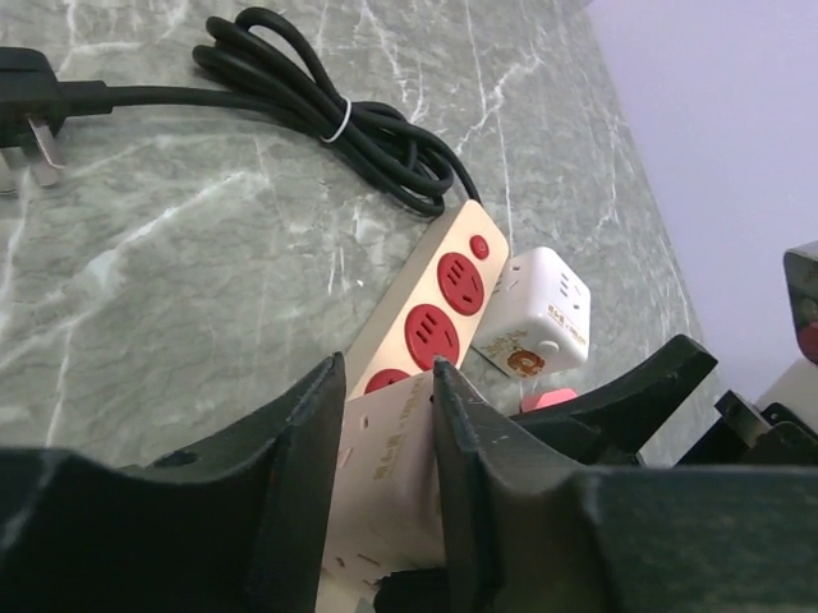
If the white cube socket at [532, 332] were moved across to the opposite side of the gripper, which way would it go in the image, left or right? Left.
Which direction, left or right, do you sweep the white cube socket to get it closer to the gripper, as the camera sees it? Left.
